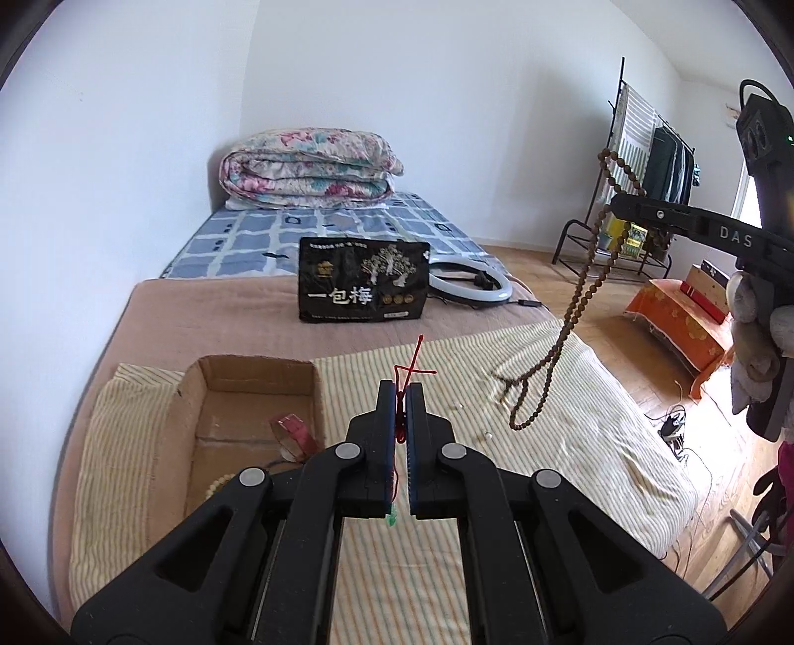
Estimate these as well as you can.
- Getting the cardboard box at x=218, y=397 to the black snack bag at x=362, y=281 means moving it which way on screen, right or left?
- Right.
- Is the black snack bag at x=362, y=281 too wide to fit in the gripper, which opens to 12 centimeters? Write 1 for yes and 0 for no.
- 1
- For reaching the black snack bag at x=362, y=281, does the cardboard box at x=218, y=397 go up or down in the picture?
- Up.
